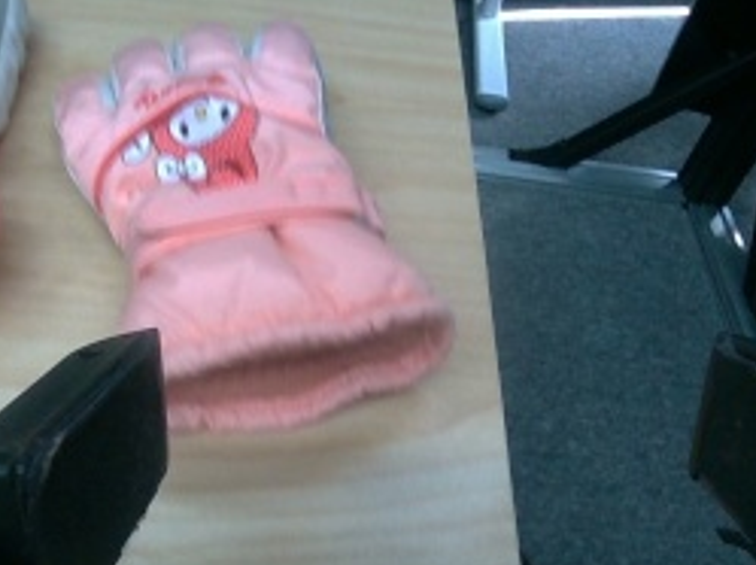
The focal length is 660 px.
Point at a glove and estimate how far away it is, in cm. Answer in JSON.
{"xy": [305, 323], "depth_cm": 17.1}
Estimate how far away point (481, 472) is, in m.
0.206
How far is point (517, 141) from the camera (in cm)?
132.9
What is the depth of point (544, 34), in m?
1.609
